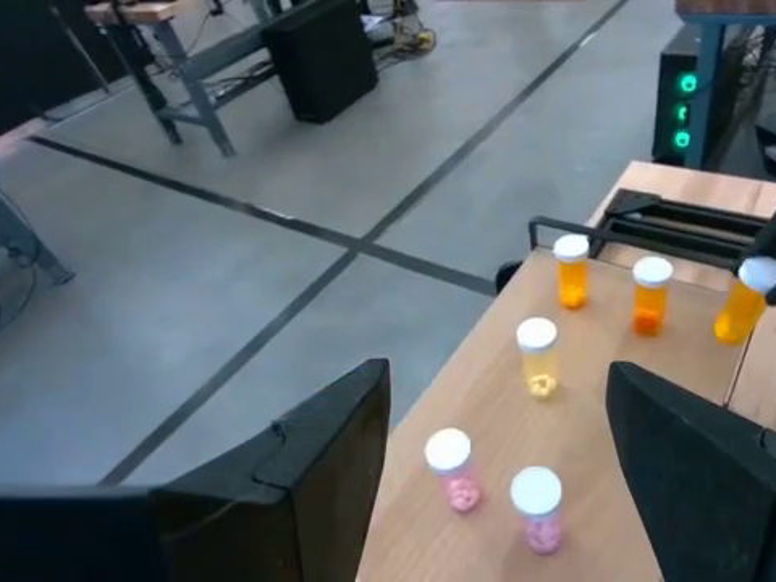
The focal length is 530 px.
If I poke the left side of the yellow bottle located at (760, 272), as seen in the image, does it move closer to the pink bottle located at (448, 447)?
No.
If you stuck a marker halfway between the yellow bottle located at (760, 272) and the pink bottle located at (448, 447), which side of the marker would the pink bottle located at (448, 447) be on, right or left?
Left.
